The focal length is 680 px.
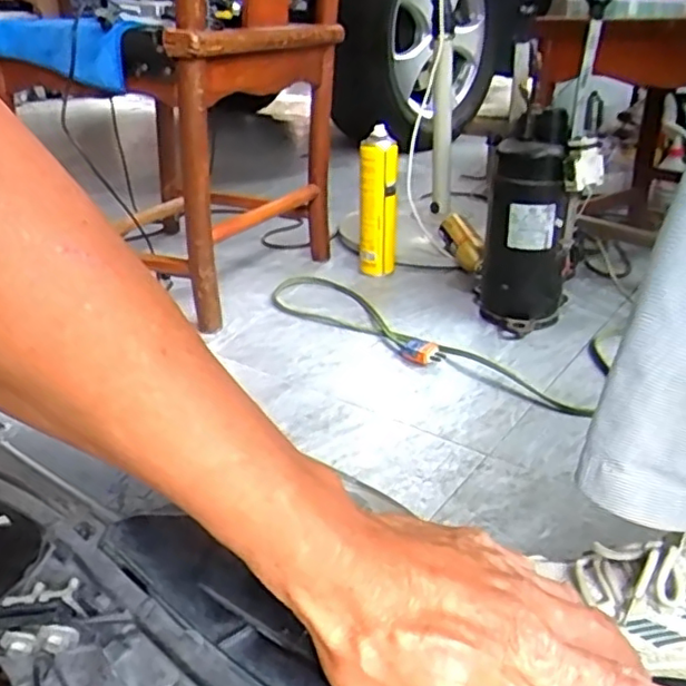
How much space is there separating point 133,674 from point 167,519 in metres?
0.074

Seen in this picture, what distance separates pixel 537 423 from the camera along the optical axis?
2.625ft

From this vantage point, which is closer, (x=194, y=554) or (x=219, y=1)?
(x=194, y=554)

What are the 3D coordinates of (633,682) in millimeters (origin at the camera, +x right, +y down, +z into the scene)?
(116, 136, 271)

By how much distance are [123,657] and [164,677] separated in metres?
0.022

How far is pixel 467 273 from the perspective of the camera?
1.222 m

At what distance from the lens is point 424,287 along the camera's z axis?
118.8 cm

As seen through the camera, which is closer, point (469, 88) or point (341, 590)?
point (341, 590)

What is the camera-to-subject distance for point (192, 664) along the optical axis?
0.930 feet

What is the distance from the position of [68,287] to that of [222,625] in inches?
6.36

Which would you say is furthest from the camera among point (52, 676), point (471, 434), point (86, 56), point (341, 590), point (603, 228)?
point (603, 228)

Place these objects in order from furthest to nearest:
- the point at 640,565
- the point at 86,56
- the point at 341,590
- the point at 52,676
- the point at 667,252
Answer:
the point at 86,56 → the point at 640,565 → the point at 667,252 → the point at 52,676 → the point at 341,590

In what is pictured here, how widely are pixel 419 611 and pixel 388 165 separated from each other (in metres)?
0.982

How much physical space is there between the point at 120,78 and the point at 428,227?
2.225 feet

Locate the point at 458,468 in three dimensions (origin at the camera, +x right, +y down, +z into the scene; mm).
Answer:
(125, 136, 736)

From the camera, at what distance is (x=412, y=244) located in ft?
4.438

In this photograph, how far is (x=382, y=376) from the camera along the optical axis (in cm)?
91.7

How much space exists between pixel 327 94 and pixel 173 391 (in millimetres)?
1002

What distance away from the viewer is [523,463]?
73.0 centimetres

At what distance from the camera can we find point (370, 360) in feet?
3.140

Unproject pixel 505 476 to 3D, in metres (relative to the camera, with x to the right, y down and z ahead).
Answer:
(0.172, 0.141, 0.717)

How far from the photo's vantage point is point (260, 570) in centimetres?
26.5
